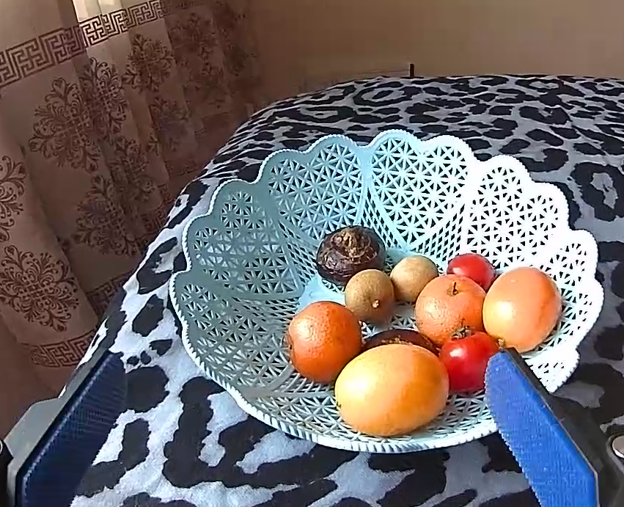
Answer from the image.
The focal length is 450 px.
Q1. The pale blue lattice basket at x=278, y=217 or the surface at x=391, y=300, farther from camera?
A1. the pale blue lattice basket at x=278, y=217

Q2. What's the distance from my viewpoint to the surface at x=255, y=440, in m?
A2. 0.194 meters

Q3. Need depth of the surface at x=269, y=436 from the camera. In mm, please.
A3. 196 millimeters

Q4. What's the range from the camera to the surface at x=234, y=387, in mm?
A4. 177 millimeters

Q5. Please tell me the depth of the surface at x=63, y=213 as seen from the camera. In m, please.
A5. 0.594 meters

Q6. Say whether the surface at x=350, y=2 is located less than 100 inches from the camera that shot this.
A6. yes

